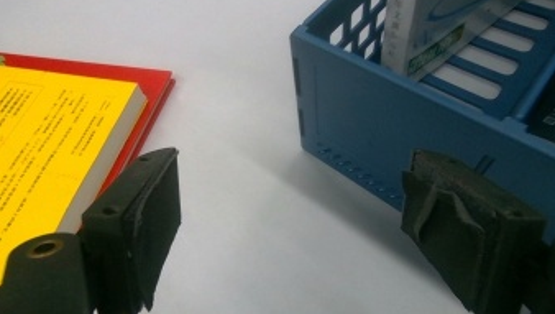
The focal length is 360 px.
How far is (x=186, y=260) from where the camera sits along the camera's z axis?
0.192 meters

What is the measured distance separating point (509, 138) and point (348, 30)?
9.5cm

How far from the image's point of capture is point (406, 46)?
19.2cm

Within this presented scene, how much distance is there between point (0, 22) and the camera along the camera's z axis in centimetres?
32.7

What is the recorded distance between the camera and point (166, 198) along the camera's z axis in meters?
0.087

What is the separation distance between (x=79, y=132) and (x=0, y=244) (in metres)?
0.073

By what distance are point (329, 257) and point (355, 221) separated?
0.079ft

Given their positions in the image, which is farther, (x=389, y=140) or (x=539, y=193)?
(x=389, y=140)

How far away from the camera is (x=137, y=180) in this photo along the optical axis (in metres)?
0.080

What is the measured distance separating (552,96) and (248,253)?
0.172 metres

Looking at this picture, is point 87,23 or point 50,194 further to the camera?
point 87,23

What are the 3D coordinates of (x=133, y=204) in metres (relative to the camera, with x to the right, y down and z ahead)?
(-0.029, 0.010, 0.071)

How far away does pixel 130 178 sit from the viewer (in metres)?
0.080

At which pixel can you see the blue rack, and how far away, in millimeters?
(403, 122), 138 millimeters

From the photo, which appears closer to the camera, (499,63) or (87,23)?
(499,63)

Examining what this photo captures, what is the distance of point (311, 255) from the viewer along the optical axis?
7.34 inches

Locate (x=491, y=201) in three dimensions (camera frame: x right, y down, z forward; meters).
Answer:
(0.042, 0.009, 0.073)

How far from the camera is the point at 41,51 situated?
0.295m
